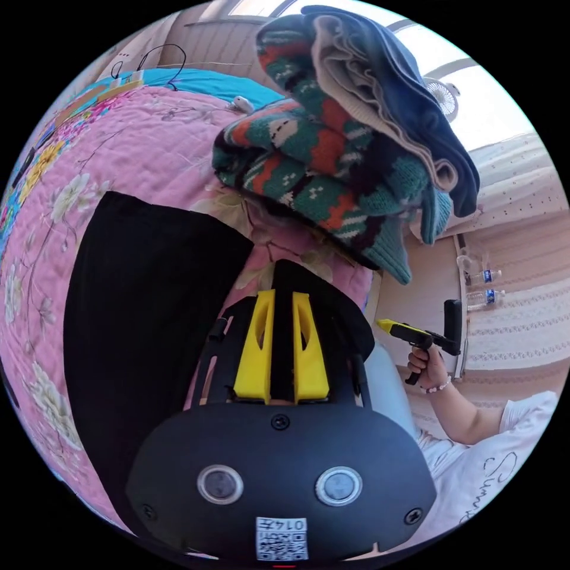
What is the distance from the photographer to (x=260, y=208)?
0.728ft

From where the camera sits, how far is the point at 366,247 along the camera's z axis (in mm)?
160

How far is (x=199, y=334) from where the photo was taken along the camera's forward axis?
16.0 centimetres

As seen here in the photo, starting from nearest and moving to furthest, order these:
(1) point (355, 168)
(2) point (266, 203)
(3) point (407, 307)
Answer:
(1) point (355, 168), (2) point (266, 203), (3) point (407, 307)

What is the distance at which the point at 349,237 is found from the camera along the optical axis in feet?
0.516

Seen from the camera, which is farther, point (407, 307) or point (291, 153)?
point (407, 307)

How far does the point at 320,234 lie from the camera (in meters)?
0.247

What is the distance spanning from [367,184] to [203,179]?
0.706 feet

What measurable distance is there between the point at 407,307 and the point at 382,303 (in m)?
0.224

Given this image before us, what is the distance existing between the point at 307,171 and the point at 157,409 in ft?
0.996

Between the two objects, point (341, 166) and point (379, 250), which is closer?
point (341, 166)

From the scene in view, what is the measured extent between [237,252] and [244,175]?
0.100 meters

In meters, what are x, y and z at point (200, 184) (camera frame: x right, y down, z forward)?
(-0.121, -0.150, 0.190)

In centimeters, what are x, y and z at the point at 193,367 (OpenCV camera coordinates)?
(-10.0, 8.2, 15.1)

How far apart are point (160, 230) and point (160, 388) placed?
17.6 centimetres

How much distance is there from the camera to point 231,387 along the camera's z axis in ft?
0.202

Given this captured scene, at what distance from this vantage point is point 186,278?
0.160m

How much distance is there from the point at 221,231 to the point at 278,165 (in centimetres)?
10.2

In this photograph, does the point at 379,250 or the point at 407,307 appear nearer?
the point at 379,250

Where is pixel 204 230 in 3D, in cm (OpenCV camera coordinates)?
(-9.6, -7.0, 17.4)

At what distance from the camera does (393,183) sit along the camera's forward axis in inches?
4.04

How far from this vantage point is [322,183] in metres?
0.148

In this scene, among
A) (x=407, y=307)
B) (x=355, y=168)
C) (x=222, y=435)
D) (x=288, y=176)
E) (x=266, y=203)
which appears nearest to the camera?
(x=222, y=435)
